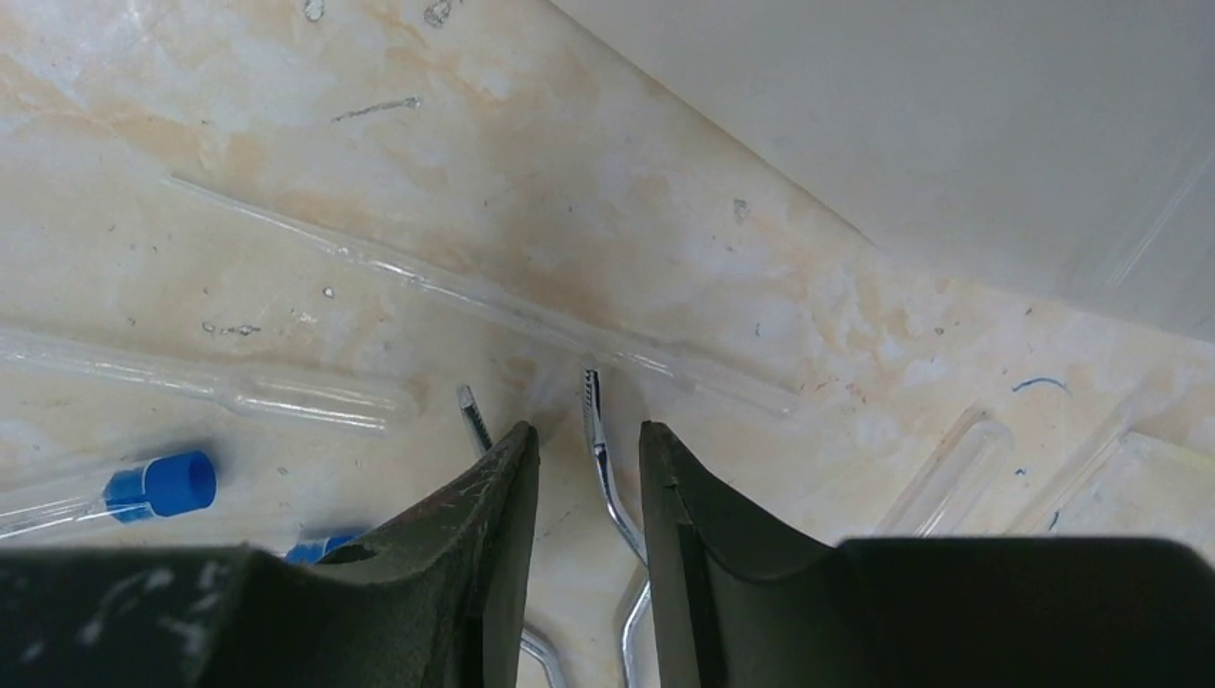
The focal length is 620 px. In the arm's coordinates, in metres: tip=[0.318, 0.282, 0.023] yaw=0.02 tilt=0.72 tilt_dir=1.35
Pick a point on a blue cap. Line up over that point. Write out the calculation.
Blue cap: at (166, 488)
Going straight down, the gripper lands at: (587, 426)
Gap right in the image ~ -0.090 m
Gap up in the image ~ -0.005 m
Image right, in the arm's axes = (cos(yaw), sin(yaw)) = (cos(0.02), sin(0.02)) = (1.000, 0.020)
Image up, in the arm's axes = (-sin(yaw), cos(yaw)) = (-0.020, 1.000)
Move = gap right * image right + gap up * image up = -0.090 * (1.000, 0.020) + (-0.005) * (-0.020, 1.000) = (-0.090, -0.007) m
Goal = tip + move = (0.318, 0.282) + (-0.090, -0.007) = (0.228, 0.275) m
Distance to move = sqrt((-0.090)**2 + (-0.007)**2) = 0.090 m
Lined up to begin with (within 0.02 m)? 0.090 >= 0.02, so no
